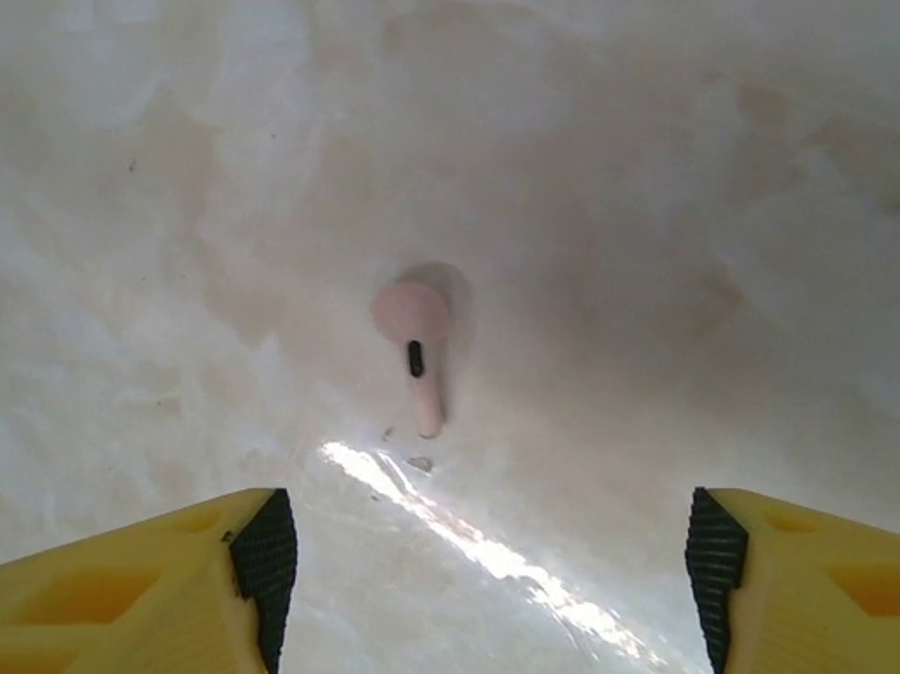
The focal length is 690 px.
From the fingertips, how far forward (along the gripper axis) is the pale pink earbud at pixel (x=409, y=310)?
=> 2.1 inches.
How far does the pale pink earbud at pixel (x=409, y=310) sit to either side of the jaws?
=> 0.7 inches left.
